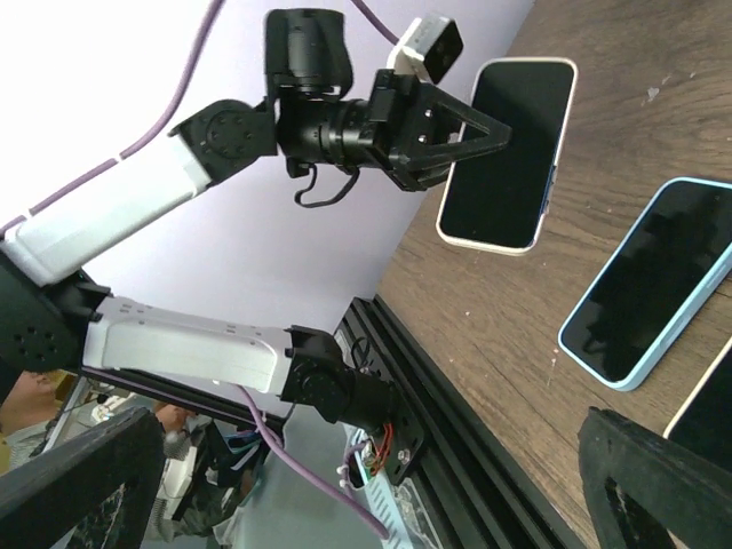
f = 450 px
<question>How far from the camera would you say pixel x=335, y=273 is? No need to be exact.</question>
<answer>813 mm.</answer>
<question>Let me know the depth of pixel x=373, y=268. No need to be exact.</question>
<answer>826 mm.</answer>
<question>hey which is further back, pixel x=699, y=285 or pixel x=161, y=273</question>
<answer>Pixel x=161, y=273.</answer>
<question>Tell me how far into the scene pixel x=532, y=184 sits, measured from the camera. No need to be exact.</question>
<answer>319 mm.</answer>
